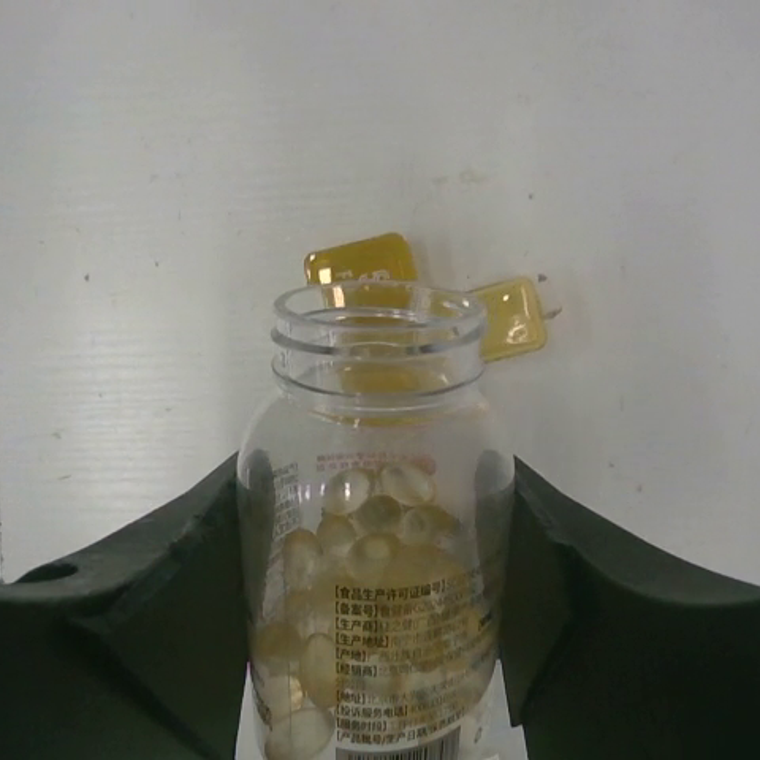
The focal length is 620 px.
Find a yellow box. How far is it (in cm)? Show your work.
Pixel: (357, 266)
Edges: (304, 260), (411, 256)
Size in pixels = √((411 − 304)² + (260 − 256)²) = 107 px
Real size ≈ 4.1 cm
Distance = focal length × real size / size in pixels = 620 × 4.1 / 107 = 23.8 cm
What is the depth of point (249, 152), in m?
0.256
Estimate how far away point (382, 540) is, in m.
0.096
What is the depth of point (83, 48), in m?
0.252
